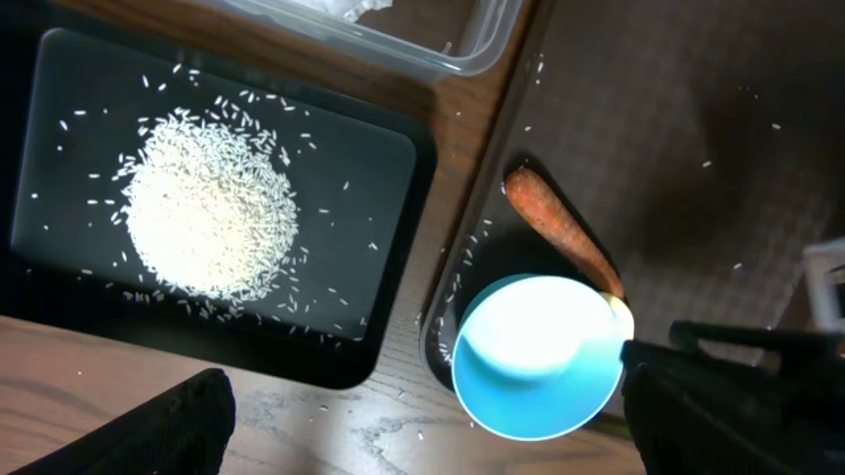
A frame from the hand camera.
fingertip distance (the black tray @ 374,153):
23 cm.
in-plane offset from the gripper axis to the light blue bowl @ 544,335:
9 cm right, 14 cm down.
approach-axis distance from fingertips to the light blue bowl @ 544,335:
19 cm.
